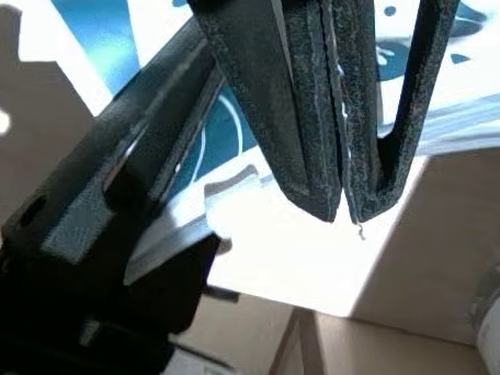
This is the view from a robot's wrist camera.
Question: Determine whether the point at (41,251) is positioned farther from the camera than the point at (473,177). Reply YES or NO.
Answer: NO

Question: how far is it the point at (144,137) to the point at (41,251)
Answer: Approximately 1.1 inches.

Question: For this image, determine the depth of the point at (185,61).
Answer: Somewhere near 6.2 inches.

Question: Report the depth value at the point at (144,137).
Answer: Its depth is about 6.0 inches.

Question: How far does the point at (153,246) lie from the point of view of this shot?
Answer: Estimated at 6.1 inches.

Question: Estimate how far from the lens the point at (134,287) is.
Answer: That's 6.1 inches.

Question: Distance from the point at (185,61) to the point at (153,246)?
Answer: Just about 1.5 inches.

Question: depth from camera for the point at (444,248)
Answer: It's roughly 12.3 inches from the lens.

